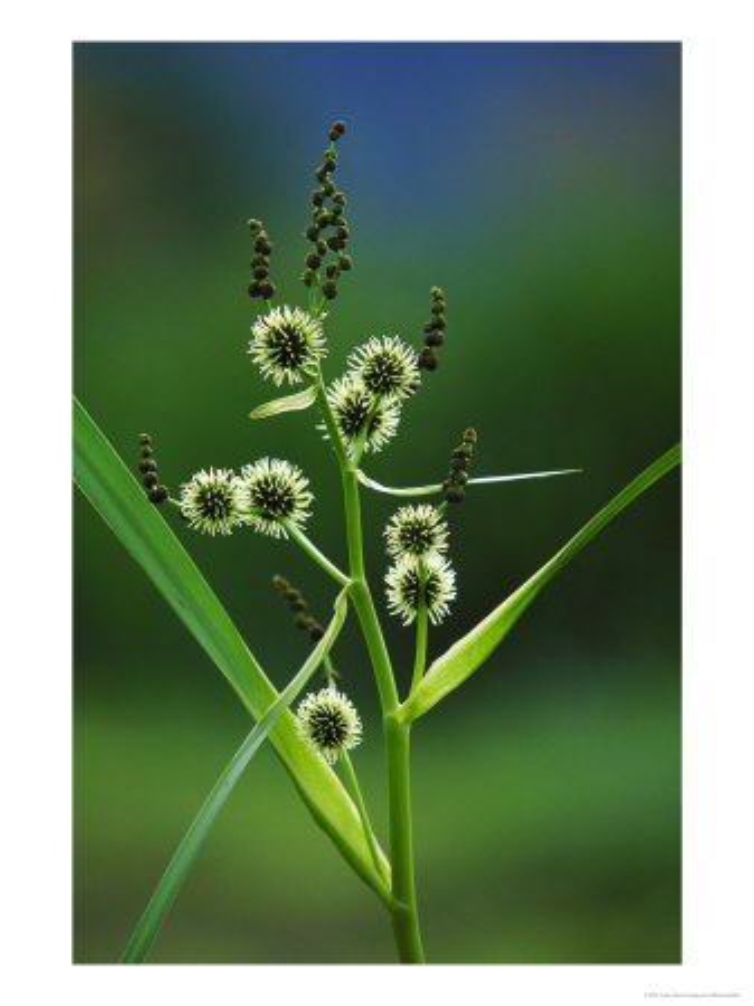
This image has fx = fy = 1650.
the green stem at (390, 714) depth (from camera): 0.393 m
the spiky flower ball at (287, 345) depth from viewpoint: 0.381 m
range offset the surface at (155, 767) behind the branched bur-reed plant at (283, 513): 0.087 m
point-to-point distance the spiky flower ball at (287, 345)–the surface at (614, 801): 0.178 m
depth to the surface at (238, 195): 0.479 m
the surface at (444, 269) depth from viewpoint: 0.499 m
